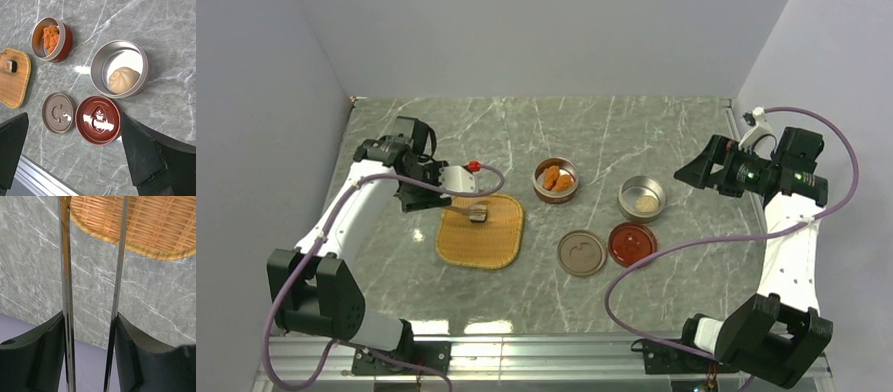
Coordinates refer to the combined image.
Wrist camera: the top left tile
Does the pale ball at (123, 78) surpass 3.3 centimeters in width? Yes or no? yes
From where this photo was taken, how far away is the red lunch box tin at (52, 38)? The red lunch box tin at (52, 38) sits about 42.2 centimeters away.
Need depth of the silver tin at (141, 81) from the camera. It's roughly 29.5 centimeters from the lens.
